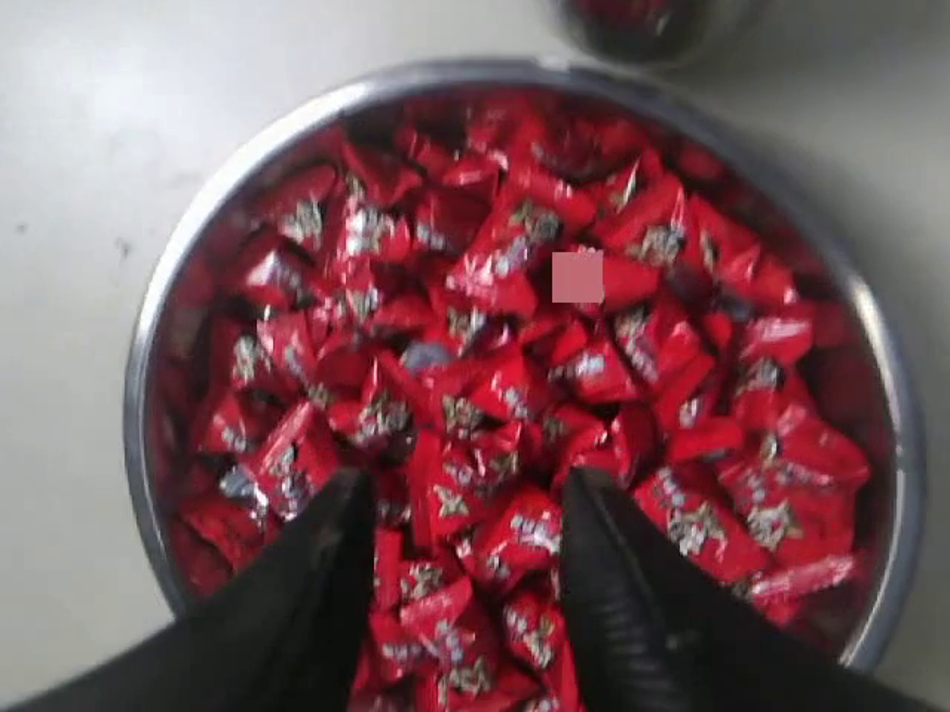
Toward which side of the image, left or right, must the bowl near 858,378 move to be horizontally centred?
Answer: Left
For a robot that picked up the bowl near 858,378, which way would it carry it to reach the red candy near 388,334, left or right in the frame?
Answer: Left
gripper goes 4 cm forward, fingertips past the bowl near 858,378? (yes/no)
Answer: No
